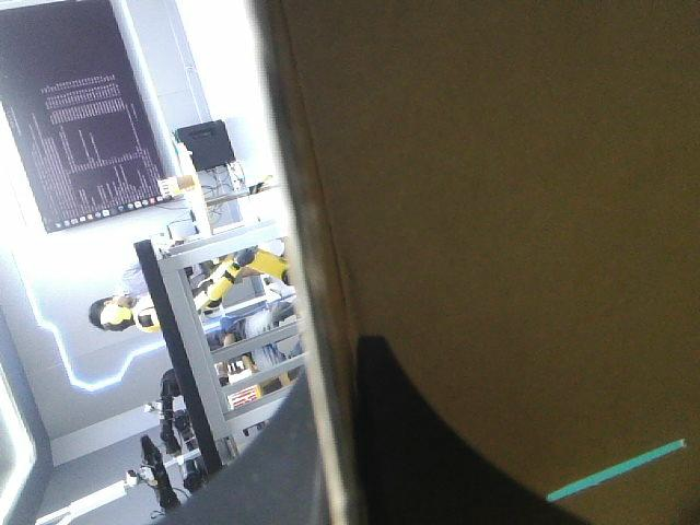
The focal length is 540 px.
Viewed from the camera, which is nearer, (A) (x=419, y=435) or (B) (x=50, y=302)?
(A) (x=419, y=435)

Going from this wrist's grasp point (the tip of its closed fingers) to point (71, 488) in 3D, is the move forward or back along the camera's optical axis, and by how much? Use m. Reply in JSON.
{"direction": "forward", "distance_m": 4.718}

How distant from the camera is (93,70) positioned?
507.0 cm

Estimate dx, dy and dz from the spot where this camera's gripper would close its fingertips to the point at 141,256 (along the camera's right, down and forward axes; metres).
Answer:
(-0.612, 0.030, 1.506)

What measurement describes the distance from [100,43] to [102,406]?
3478 millimetres

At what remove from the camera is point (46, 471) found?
16.732 feet

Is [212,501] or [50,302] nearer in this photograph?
[212,501]

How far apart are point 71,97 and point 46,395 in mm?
2829

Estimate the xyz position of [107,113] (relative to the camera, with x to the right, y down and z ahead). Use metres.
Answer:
(-2.246, -1.160, 5.148)

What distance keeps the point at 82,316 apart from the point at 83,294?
215 millimetres

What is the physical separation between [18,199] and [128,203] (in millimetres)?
933

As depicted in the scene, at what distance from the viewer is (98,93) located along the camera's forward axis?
5.10m

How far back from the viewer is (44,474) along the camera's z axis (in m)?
5.06

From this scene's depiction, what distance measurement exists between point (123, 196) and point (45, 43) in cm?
150.9

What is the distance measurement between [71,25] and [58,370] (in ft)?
10.58

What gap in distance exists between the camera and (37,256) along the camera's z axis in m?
5.10

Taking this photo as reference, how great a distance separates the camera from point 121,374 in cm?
537.7

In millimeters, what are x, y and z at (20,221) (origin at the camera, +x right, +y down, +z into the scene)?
(-2989, -132, 5021)

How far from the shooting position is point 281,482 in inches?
2.64

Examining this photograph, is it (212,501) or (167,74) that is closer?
(212,501)

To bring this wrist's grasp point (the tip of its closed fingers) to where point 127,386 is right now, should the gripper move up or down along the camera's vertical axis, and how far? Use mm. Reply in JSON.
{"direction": "down", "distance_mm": 1462}

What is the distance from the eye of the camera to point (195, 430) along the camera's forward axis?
66.07 inches

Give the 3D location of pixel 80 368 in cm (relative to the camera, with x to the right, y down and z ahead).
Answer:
(-256.5, 128.0, 527.9)

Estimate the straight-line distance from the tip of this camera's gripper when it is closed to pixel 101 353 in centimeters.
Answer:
582.2

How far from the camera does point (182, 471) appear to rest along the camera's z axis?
2.00 metres
